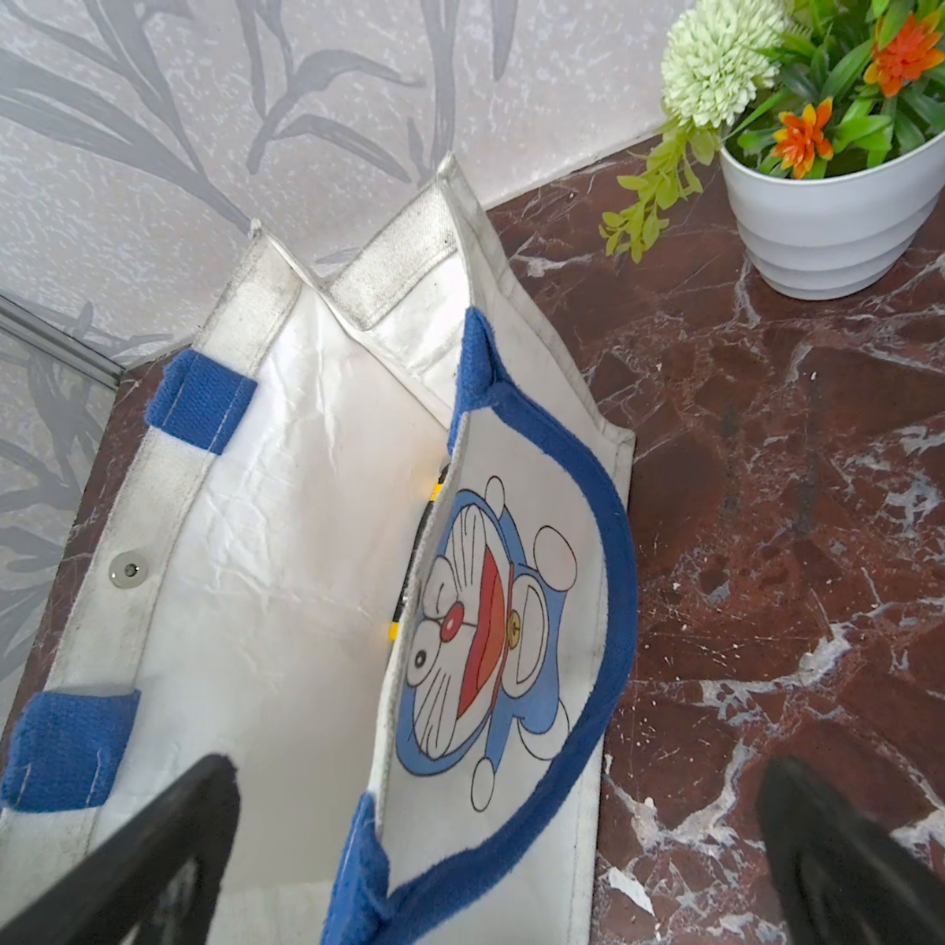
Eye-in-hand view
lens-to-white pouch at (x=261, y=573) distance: 28.6 cm
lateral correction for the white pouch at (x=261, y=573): Left by 12.7 cm
